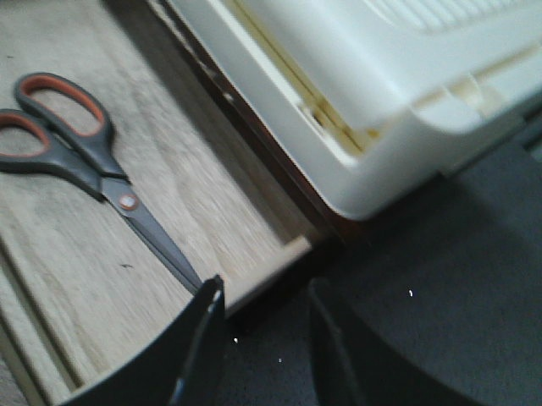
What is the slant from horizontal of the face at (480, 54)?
approximately 3 degrees

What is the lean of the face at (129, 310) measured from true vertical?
approximately 87 degrees

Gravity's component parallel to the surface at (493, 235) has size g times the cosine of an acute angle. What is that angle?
approximately 90 degrees

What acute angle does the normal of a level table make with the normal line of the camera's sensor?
approximately 33 degrees

